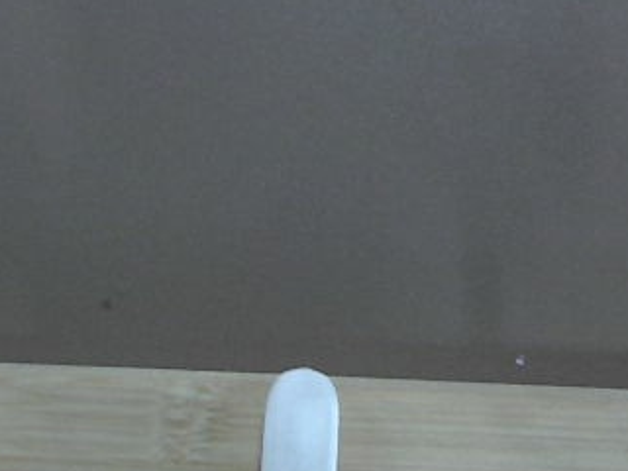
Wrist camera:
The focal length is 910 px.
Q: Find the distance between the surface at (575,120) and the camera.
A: approximately 23.1 centimetres
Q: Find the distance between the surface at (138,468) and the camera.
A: approximately 21.5 centimetres
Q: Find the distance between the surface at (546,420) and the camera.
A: approximately 21.5 centimetres
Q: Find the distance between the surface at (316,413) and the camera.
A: approximately 20.8 centimetres
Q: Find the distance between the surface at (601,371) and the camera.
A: approximately 23.2 centimetres
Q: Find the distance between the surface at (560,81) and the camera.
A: approximately 23.1 centimetres
